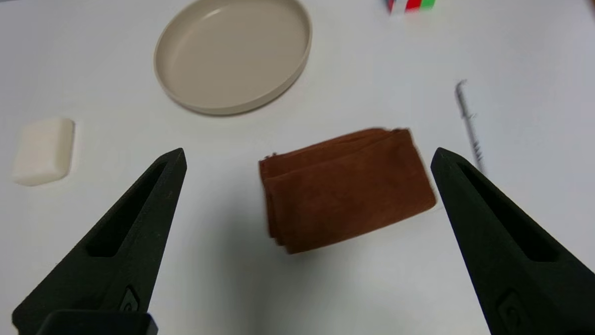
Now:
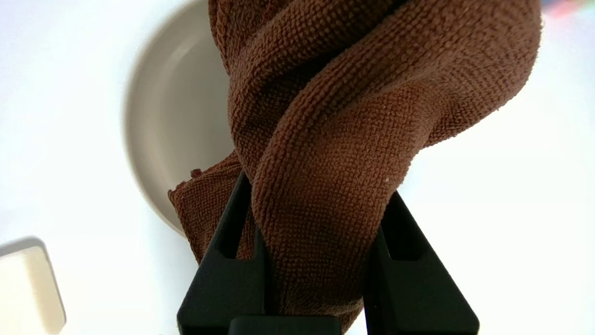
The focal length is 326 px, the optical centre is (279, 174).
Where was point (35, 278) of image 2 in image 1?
[59, 133]
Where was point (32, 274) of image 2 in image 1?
[58, 130]
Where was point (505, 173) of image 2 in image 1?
[383, 68]
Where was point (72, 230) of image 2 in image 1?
[93, 113]
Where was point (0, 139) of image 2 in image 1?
[63, 63]
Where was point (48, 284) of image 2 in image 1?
[66, 141]
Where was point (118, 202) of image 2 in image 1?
[129, 95]
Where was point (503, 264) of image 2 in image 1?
[384, 119]
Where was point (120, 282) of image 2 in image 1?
[117, 143]
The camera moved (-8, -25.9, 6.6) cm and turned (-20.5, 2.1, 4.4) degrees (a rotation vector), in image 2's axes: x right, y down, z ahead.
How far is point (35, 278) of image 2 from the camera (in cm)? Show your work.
Match in image 1: (59, 133)
Lens distortion: small
Corrected for the turn = (59, 133) rotated by (20.5, -2.1, -4.4) degrees = (7, 21)
Parallax in y = 21 - 278 = -257 px
Pixels from centre = 21 - 174 = -153 px
Depth = (focal length * move down - pixels from centre * move ahead) / parallax = (326 * (-25.9) - (-153) * 6.6) / (-257) = (-8443.4 - (-1009.8)) / (-257) = -7433.6 / (-257) = 28.9 cm
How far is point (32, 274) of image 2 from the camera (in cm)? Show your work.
Match in image 1: (58, 130)
Lens distortion: small
Corrected for the turn = (58, 130) rotated by (20.5, -2.1, -4.4) degrees = (5, 18)
Parallax in y = 18 - 274 = -256 px
Pixels from centre = 18 - 174 = -156 px
Depth = (focal length * move down - pixels from centre * move ahead) / parallax = (326 * (-25.9) - (-156) * 6.6) / (-256) = (-8443.4 - (-1029.6)) / (-256) = -7413.8 / (-256) = 29.0 cm
